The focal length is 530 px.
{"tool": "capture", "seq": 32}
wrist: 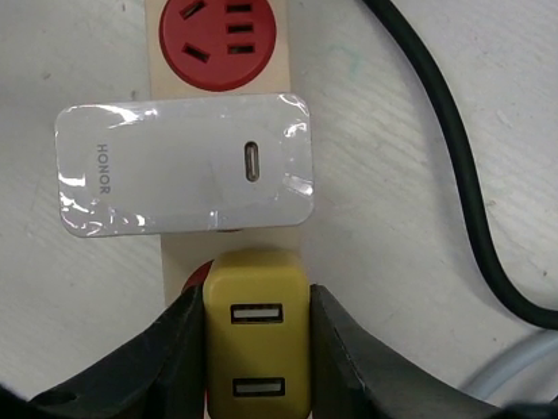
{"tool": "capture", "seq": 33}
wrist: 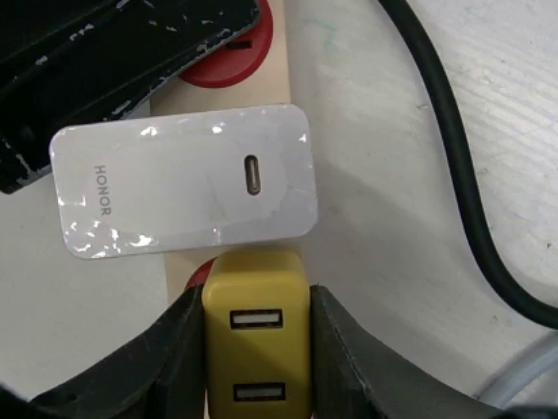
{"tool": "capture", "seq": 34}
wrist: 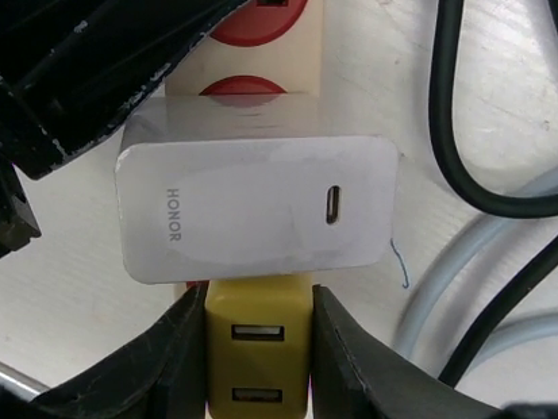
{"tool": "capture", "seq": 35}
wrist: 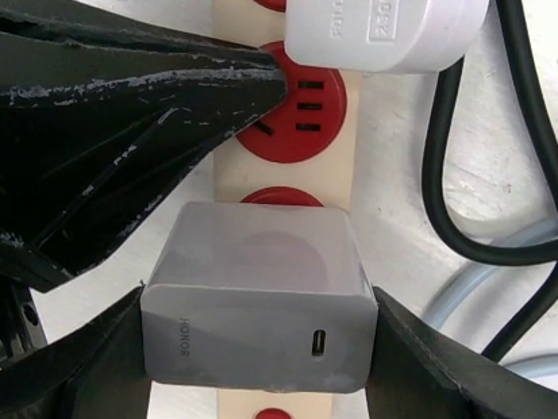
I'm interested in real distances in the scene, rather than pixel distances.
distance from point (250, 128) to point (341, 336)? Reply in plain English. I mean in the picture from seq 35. ~0.07 metres
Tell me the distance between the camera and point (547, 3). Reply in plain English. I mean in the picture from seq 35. Estimated at 0.17 metres.
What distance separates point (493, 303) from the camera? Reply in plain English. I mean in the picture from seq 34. It's 0.19 metres away.
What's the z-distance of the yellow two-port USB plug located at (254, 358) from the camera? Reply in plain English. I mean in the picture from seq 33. The yellow two-port USB plug located at (254, 358) sits about 0.12 metres away.
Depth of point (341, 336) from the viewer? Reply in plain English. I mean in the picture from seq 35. Approximately 0.12 metres.
